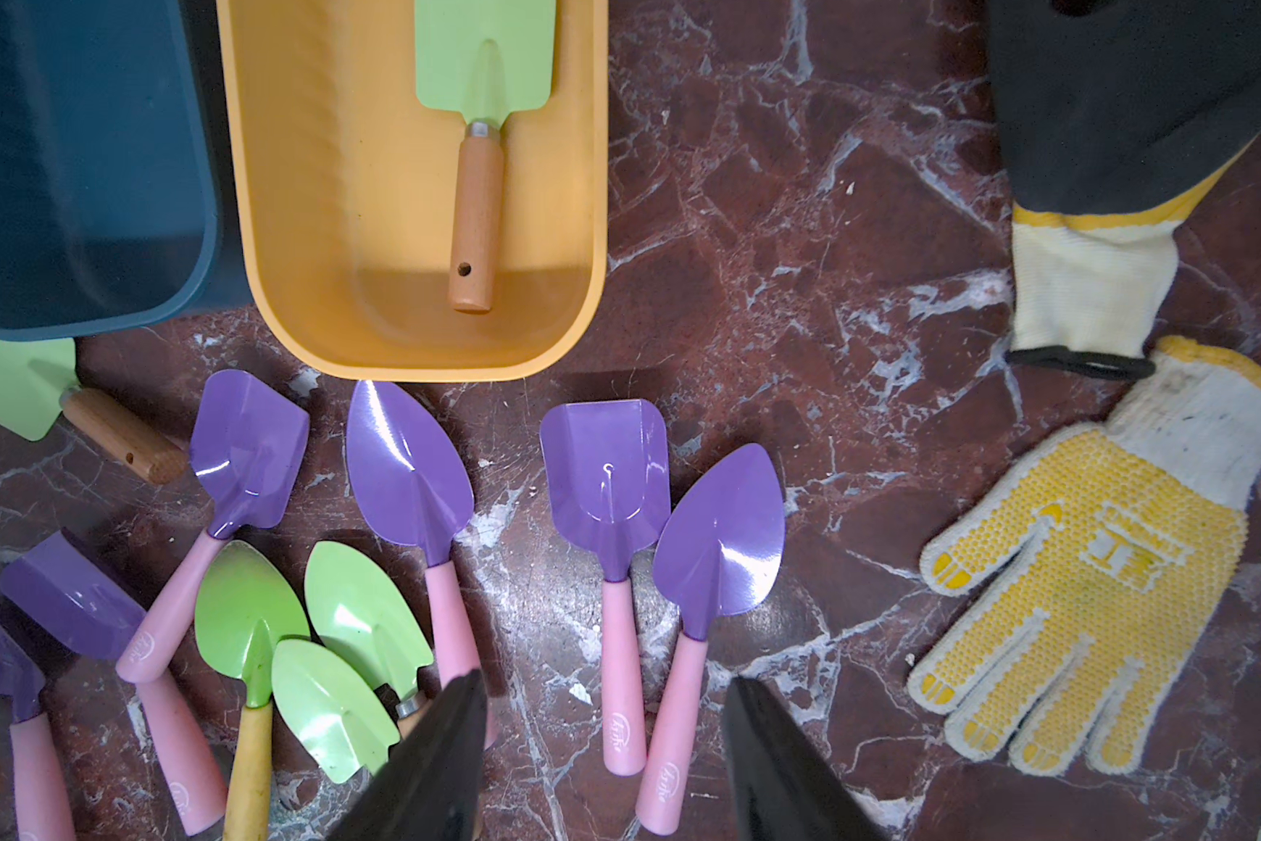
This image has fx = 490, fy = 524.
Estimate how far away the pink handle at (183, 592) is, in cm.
29.6
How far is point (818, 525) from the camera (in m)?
0.28
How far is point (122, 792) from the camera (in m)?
0.36
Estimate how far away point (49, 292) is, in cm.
27.3
